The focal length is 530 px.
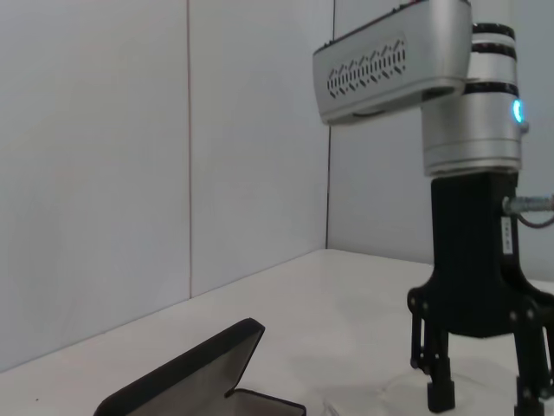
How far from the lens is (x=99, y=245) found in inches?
21.93

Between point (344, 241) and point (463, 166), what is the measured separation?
70.4cm

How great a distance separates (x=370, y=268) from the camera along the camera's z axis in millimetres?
885

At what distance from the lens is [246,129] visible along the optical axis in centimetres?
75.2

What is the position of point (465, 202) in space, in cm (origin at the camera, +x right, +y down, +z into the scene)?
(11.5, -0.5, 31.4)

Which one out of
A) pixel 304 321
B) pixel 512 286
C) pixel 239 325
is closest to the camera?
pixel 512 286

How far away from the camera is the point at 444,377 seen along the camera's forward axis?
36.0cm

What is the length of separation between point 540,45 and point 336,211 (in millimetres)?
427

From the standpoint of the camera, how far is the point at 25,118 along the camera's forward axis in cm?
46.7

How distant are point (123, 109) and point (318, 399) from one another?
13.74 inches

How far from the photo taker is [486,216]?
12.09 inches

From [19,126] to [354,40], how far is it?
31.2 centimetres

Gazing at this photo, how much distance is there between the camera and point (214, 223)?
0.718 metres

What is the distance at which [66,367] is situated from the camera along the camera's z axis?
0.503 m

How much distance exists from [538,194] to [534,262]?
0.110 meters

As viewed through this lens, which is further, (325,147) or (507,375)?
(325,147)

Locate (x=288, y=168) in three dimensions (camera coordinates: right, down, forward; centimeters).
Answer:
(2.9, -7.0, 86.7)

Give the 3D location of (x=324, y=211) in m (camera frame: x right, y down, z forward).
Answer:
(0.101, 0.001, 1.000)

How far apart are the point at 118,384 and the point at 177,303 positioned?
0.207 meters

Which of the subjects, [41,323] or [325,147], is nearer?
[41,323]

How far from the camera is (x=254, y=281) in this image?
792mm

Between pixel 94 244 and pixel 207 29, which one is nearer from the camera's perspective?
pixel 94 244

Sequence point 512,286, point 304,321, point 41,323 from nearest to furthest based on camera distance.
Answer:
point 512,286 → point 41,323 → point 304,321
